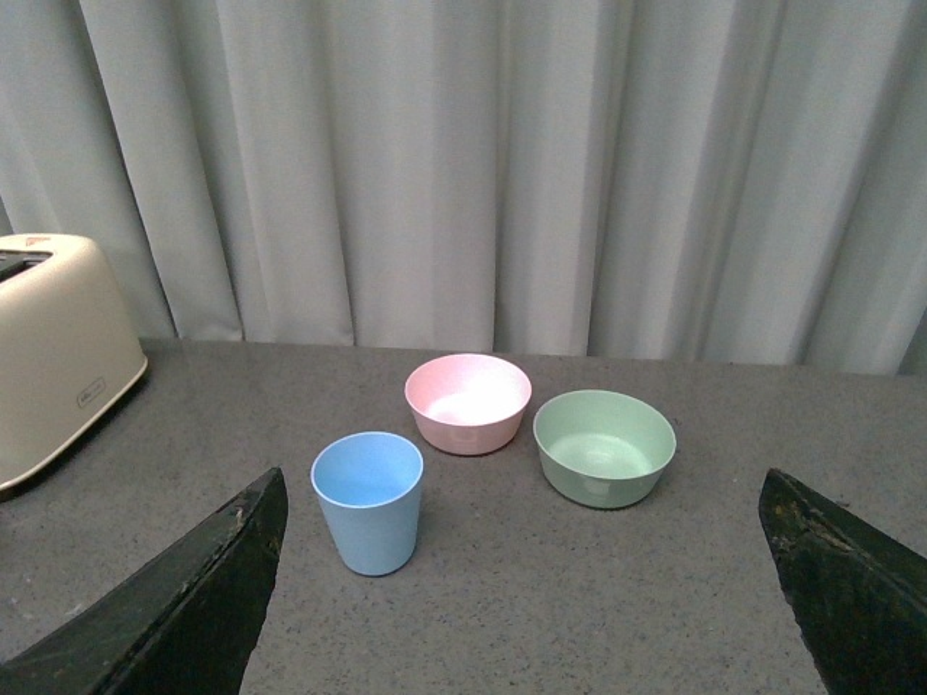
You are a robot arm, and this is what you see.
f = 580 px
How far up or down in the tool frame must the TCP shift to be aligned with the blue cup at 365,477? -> Move 22.8 cm down.
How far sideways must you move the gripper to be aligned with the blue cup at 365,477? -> Should be 8.3 cm left.
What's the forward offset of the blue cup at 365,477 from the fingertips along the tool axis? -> I'd say 25.4 cm.
